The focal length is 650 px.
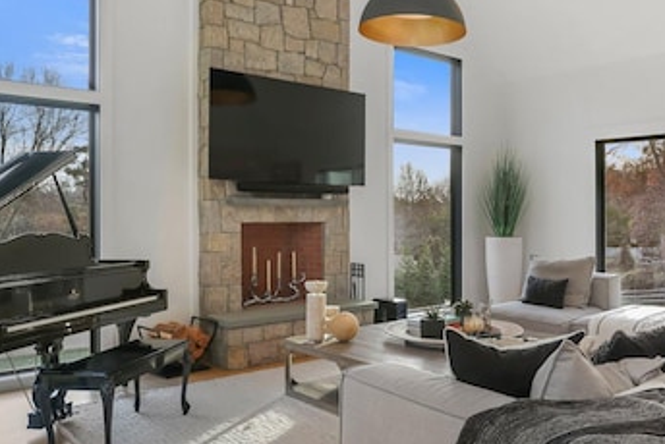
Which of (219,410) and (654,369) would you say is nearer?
(654,369)

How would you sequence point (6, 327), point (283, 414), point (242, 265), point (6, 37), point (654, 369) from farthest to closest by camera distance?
point (242, 265)
point (6, 37)
point (283, 414)
point (6, 327)
point (654, 369)

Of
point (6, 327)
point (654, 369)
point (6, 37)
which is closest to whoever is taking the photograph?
point (654, 369)

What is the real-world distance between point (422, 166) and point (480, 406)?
5.77 m

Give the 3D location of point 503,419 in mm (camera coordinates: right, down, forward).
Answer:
(469, 542, 1733)

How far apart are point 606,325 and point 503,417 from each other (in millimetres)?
3363

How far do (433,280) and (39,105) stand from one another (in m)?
4.38

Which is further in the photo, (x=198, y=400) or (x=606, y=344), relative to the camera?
(x=198, y=400)

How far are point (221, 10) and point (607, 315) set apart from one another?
409 centimetres

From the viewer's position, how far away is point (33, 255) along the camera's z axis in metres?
4.05

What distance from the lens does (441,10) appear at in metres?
3.54

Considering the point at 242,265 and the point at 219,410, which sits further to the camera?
the point at 242,265

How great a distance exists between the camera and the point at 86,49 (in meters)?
5.51

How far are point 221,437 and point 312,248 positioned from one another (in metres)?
2.81

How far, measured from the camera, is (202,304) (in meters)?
5.81

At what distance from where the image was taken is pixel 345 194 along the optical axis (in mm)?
6460

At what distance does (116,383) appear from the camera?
3.61 m

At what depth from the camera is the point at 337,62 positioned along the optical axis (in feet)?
21.2

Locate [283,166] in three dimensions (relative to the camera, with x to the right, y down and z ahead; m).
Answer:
(-0.42, -0.50, 6.01)

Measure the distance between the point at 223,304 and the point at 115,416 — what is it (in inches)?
65.9

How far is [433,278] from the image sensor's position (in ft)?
25.0

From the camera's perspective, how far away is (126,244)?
555 centimetres

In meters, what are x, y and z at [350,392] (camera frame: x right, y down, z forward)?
(0.07, 0.60, 2.30)
